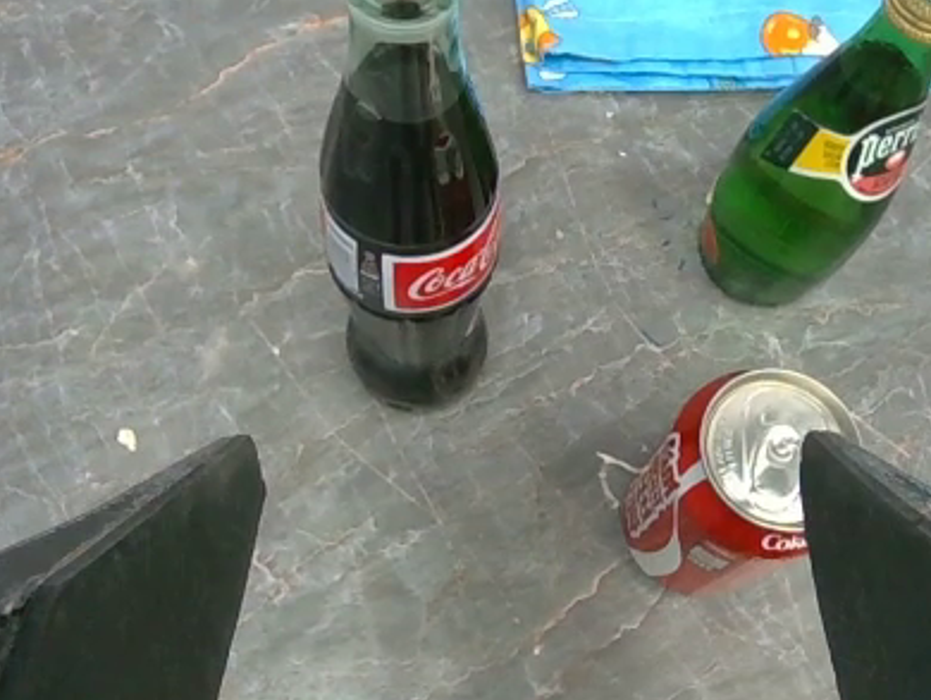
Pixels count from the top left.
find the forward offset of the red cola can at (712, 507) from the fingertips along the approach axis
6.3 centimeters
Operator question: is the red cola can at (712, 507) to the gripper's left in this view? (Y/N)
N
